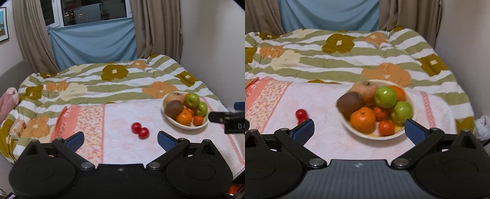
- How far away from the viewer does the brown apple located at (x=366, y=89) sit?
a: 14 in b: 42 in c: 24 in d: 74 in
- a
- Does the kiwi located at (x=350, y=102) appear deeper in the image than pixel (x=352, y=40)?
a: Yes b: No
- b
- Please compare pixel (x=479, y=118) and the cream bowl located at (x=398, y=134) and say which is nearer to the camera.
a: pixel (x=479, y=118) b: the cream bowl located at (x=398, y=134)
- b
- Please tell me the depth of pixel (x=412, y=85) as seen from the camera.
a: 20 in b: 29 in c: 14 in
- b
- Depth to pixel (x=348, y=115), please.
a: 28 in b: 19 in c: 42 in d: 13 in
- d
- What distance is pixel (x=252, y=46) from the camera at?
a: 11 in b: 6 in c: 20 in d: 37 in
- d
- Is pixel (x=450, y=78) nearer to the point the photo was taken from than pixel (x=383, y=34)?
a: No b: Yes
- b
